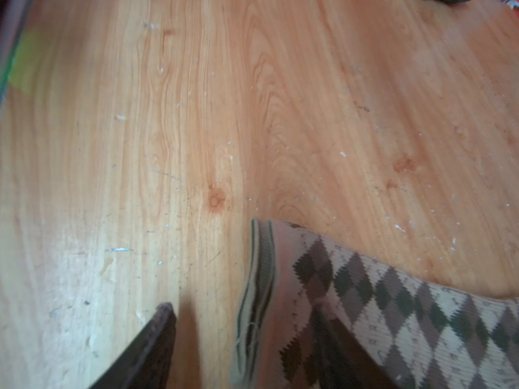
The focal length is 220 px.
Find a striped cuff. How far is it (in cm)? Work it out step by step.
Location: (259, 269)
Opposite edges: (240, 303), (268, 307)
Span in pixels = √((268 − 240)² + (307 − 303)²) = 28 px
Physical span ≈ 1.5 cm
Distance = focal length × physical span / span in pixels = 220 × 1.5 / 28 = 11.8 cm
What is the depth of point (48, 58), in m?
0.139
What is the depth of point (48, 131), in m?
0.124
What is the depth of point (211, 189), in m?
0.135
